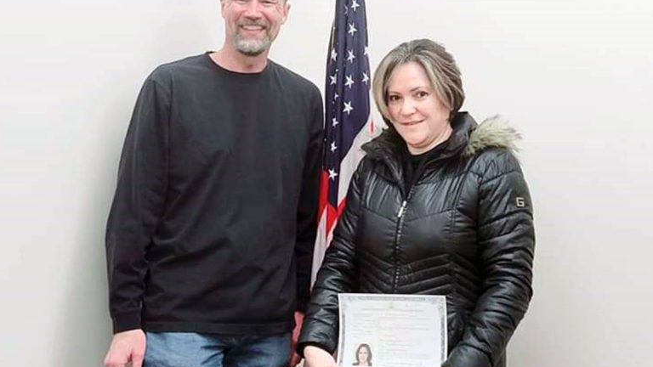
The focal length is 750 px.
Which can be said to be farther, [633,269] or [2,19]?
[633,269]

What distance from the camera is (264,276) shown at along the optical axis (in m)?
1.97

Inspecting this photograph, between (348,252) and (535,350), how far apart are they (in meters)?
0.80

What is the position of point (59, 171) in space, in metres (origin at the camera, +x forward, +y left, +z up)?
(1.90, 0.67, 0.03)

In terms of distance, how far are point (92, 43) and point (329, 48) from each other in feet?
2.37

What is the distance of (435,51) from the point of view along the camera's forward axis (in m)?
1.81

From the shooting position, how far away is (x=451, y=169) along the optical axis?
1.74 metres

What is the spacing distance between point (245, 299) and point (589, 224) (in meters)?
1.02

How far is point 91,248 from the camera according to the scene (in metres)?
2.01

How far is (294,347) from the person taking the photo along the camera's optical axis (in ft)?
6.76

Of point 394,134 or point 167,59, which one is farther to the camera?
point 167,59

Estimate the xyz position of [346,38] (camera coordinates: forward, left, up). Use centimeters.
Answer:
(229, -6, 44)

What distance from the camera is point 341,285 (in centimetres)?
184

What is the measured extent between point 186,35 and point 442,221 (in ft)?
3.56

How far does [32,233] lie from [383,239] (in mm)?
836

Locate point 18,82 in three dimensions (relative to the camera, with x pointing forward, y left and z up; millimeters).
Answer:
(1769, 714, 234)

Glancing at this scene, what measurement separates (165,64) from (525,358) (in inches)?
54.3

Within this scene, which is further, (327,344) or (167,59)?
(167,59)

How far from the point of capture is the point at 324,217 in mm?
2176

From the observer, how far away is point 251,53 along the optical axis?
78.9 inches

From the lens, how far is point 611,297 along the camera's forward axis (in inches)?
84.1
